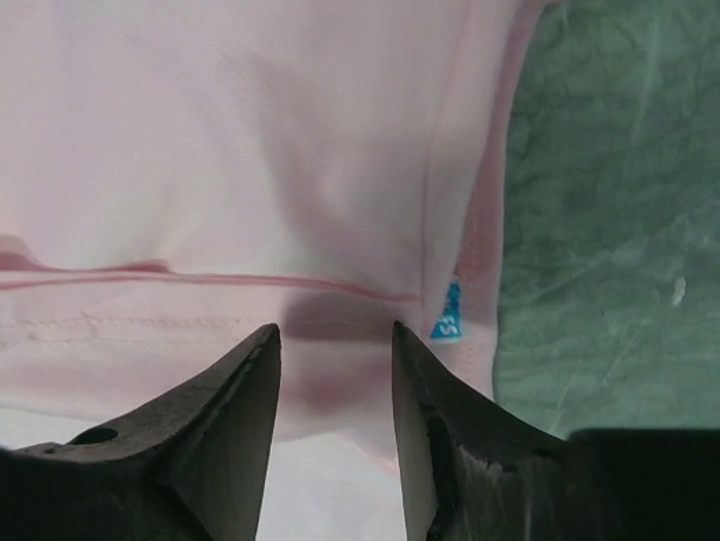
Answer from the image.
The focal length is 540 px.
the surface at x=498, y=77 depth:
4.7 in
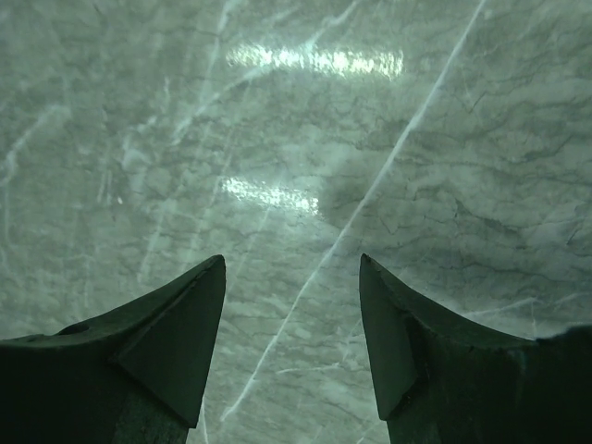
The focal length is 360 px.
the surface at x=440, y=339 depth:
2.6 in
